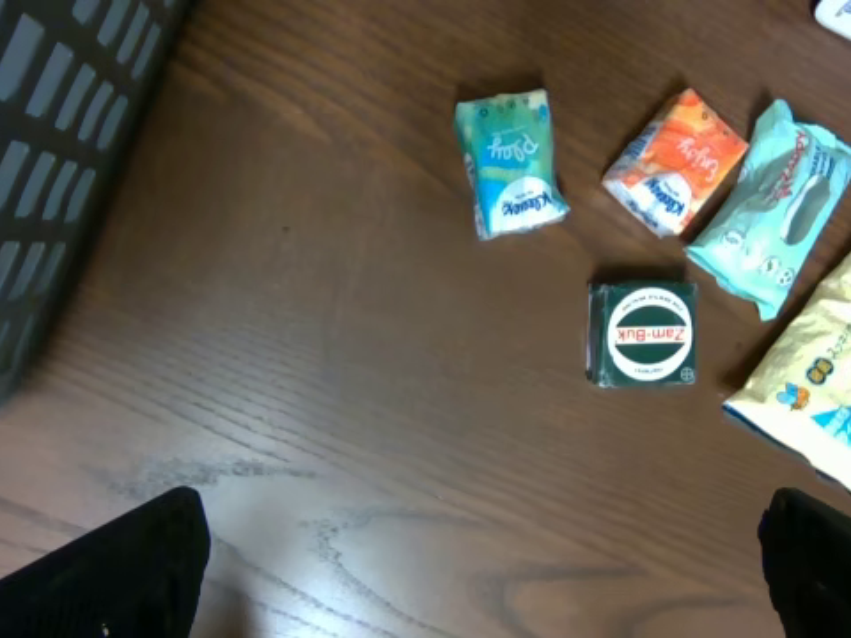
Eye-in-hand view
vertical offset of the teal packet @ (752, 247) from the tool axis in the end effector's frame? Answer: 3.9 cm down
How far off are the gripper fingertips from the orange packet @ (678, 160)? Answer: Around 29.2 cm
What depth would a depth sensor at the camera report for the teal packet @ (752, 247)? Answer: Around 34.1 cm
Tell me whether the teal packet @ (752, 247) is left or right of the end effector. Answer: Right
